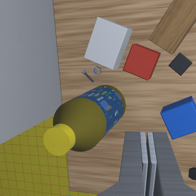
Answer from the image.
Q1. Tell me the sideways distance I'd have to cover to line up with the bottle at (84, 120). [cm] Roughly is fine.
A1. left 5

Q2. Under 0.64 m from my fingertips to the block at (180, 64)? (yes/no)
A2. yes

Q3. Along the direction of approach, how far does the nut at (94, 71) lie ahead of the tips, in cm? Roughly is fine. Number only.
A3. 30

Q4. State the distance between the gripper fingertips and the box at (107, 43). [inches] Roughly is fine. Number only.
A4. 11

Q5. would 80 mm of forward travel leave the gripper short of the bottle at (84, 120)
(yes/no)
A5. yes

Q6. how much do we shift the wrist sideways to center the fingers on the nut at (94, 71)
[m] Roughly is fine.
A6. left 0.05

